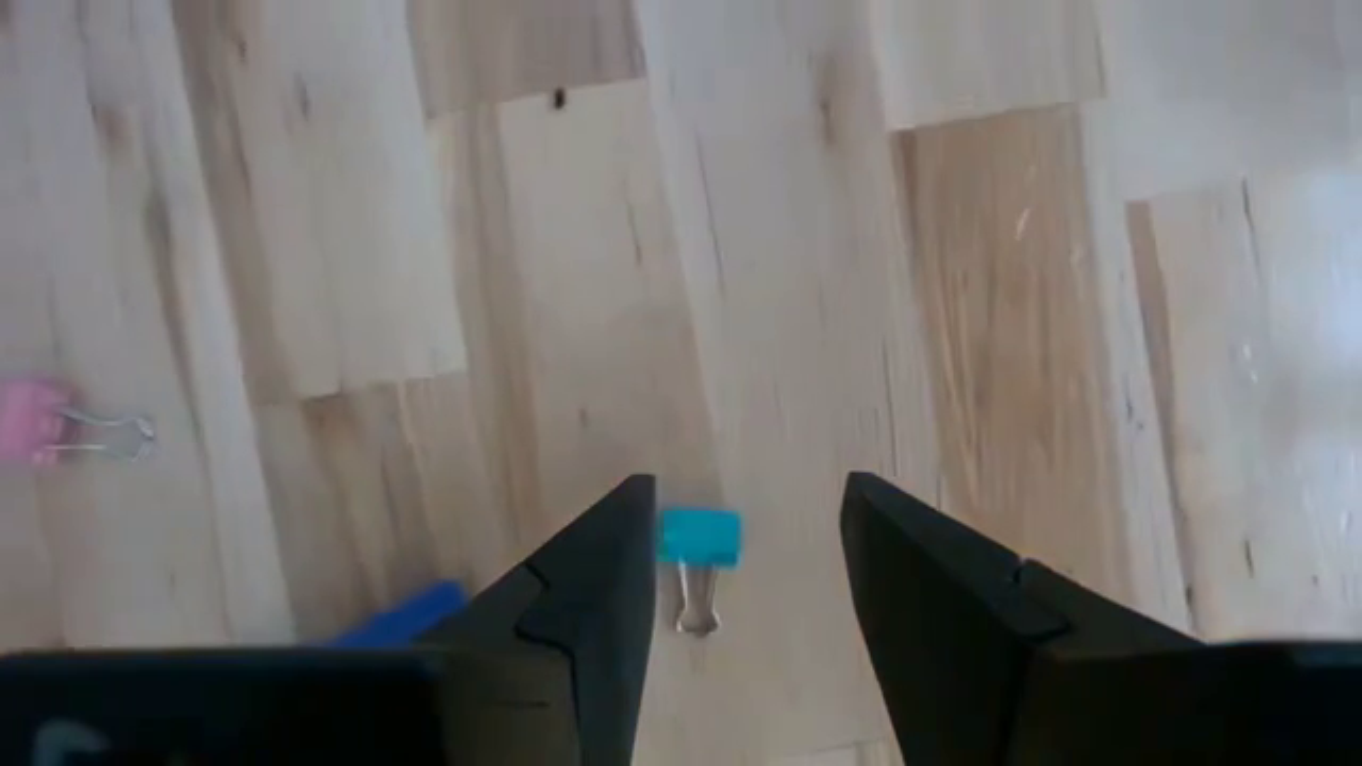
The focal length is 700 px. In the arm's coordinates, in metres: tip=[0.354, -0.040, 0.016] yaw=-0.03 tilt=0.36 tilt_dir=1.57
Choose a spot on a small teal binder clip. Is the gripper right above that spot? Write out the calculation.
Small teal binder clip: pixel (696, 539)
Where the gripper would land: (751, 481)
Offset right in the image ~ -0.011 m
Offset up in the image ~ -0.011 m
Image right, in the arm's axes = (cos(yaw), sin(yaw)) = (cos(-0.03), sin(-0.03)) = (1.000, -0.030)
Image up, in the arm's axes = (-sin(yaw), cos(yaw)) = (0.030, 1.000)
Move = offset right * image right + offset up * image up = -0.011 * (1.000, -0.030) + (-0.011) * (0.030, 1.000) = (-0.011, -0.011) m
Target = tip + move = (0.354, -0.040) + (-0.011, -0.011) = (0.343, -0.051) m
Length of the move = sqrt((-0.011)**2 + (-0.011)**2) = 0.016 m
Lined up (within 0.02 m)? 0.016 < 0.02, so yes
